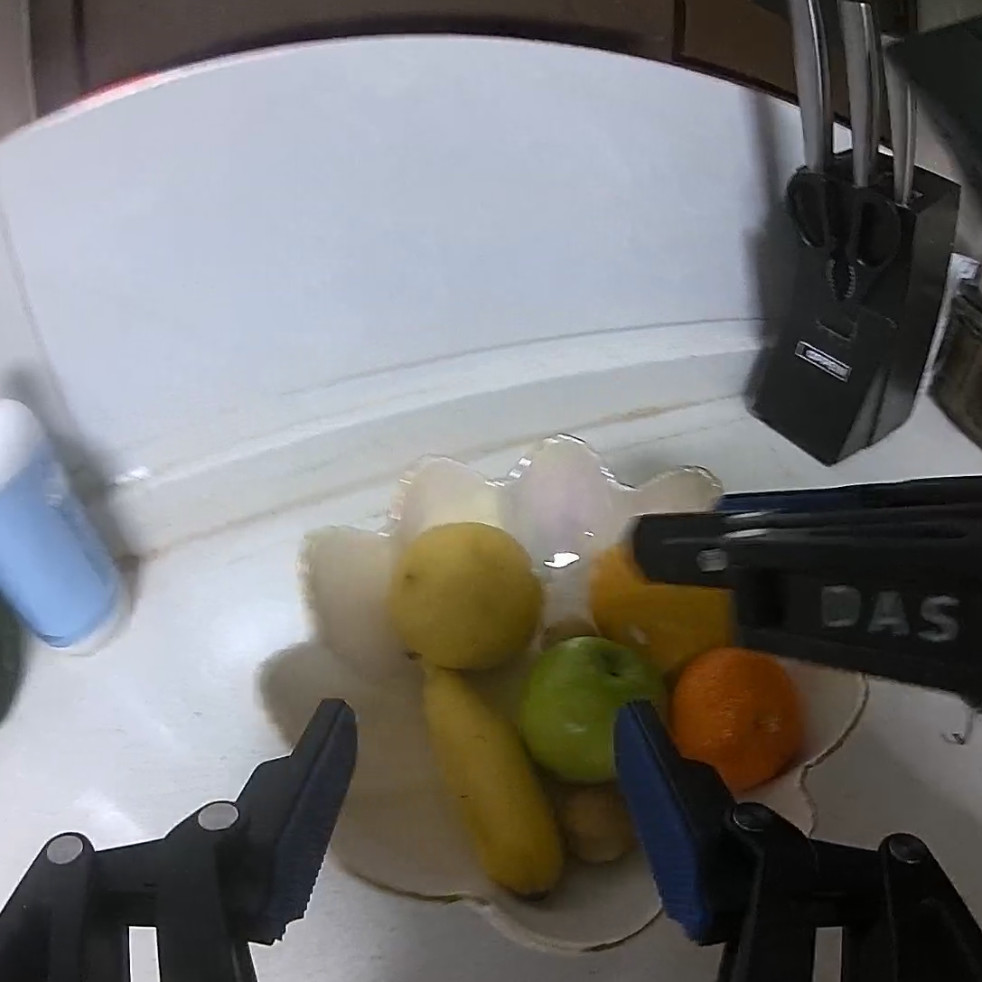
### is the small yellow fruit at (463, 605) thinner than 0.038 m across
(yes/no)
no

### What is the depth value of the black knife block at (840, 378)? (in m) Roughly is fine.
0.31 m

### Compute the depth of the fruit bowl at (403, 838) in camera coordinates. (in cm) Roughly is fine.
15 cm

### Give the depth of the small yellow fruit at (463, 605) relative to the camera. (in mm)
186 mm

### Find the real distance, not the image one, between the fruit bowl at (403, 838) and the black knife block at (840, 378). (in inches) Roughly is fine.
15 in

